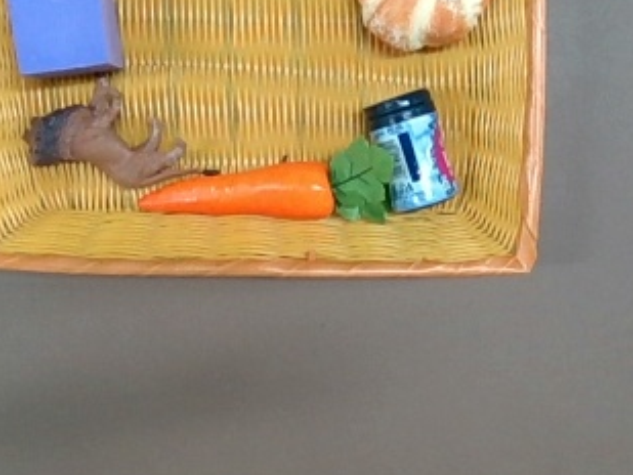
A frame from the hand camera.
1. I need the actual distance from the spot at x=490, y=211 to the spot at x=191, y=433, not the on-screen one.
Approx. 28.6 cm
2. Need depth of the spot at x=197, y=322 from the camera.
Approx. 60.7 cm
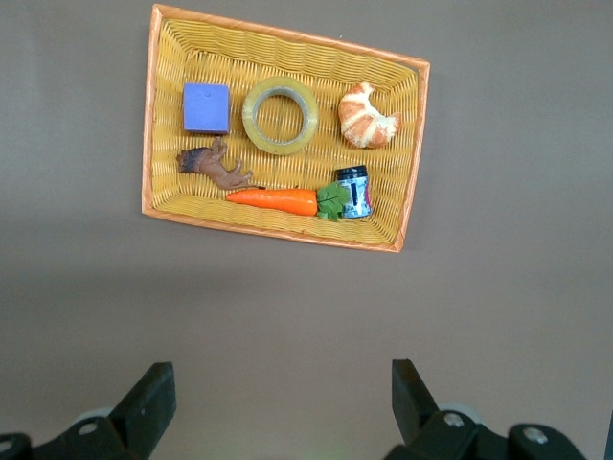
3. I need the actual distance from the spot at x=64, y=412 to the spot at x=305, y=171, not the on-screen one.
Approx. 56.8 cm
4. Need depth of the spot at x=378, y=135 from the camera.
Approx. 55.7 cm
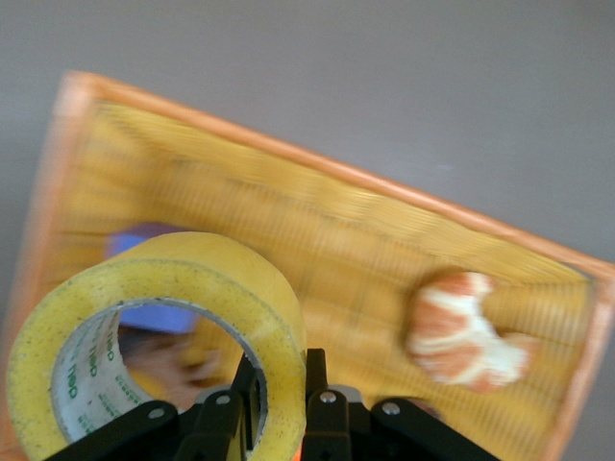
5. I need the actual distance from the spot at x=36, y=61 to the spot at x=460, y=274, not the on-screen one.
Approx. 37.6 cm
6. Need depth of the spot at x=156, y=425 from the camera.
Approx. 10.3 cm
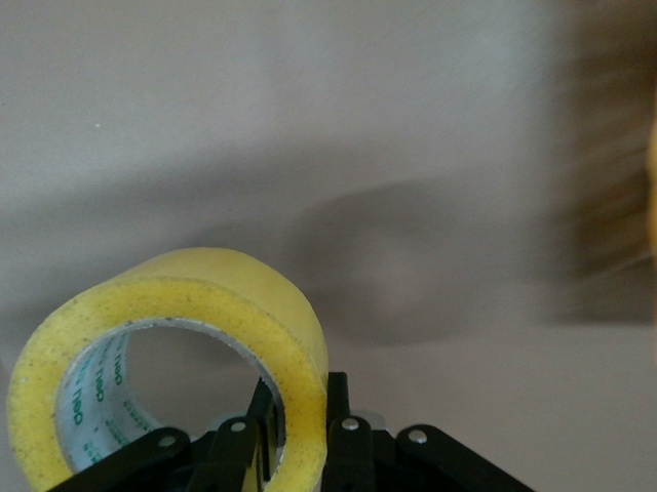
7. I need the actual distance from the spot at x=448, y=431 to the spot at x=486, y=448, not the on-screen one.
Approx. 3.3 cm
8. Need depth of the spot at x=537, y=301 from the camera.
Approx. 26.3 cm
